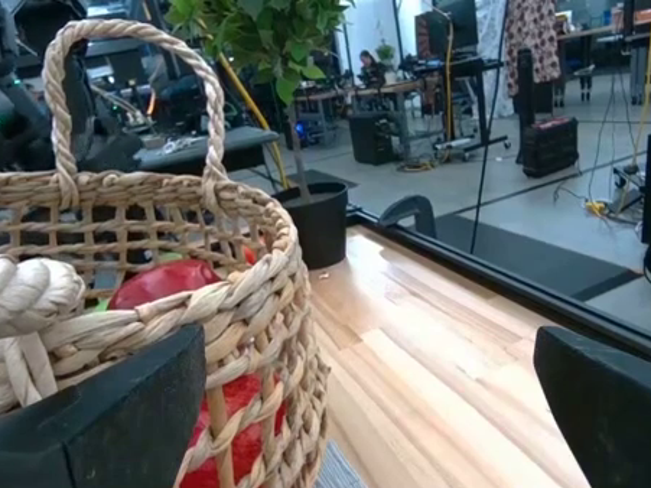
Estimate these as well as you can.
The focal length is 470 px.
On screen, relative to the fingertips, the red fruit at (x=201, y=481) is lower.
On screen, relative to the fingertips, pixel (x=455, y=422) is lower.
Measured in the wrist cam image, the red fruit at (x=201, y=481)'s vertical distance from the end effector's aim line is 0.062 m down.
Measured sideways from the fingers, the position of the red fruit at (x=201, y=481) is 0.053 m to the left.
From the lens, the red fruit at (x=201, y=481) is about 0.149 m away.
